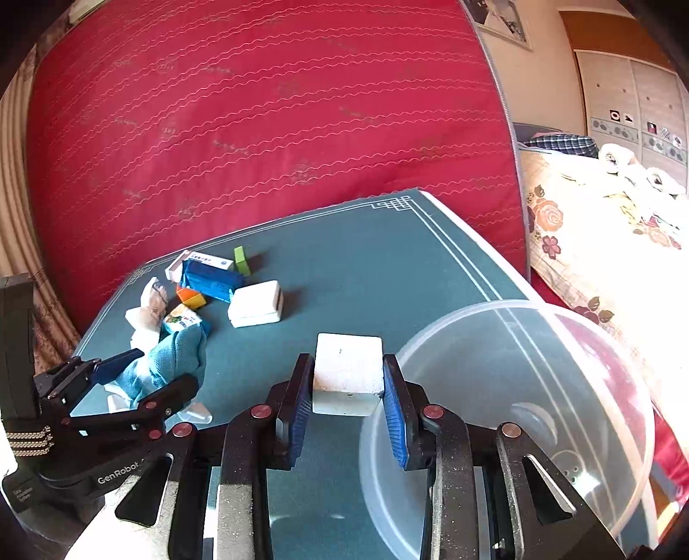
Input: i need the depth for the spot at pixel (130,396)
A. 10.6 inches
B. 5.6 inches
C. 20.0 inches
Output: B. 5.6 inches
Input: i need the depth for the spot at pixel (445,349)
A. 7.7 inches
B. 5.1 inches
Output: A. 7.7 inches
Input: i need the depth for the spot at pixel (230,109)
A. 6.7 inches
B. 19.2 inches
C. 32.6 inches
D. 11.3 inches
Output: B. 19.2 inches
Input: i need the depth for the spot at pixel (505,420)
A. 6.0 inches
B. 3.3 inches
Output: A. 6.0 inches
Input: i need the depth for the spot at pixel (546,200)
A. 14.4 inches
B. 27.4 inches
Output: B. 27.4 inches
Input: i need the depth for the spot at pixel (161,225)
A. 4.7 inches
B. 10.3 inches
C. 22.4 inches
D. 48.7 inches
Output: C. 22.4 inches
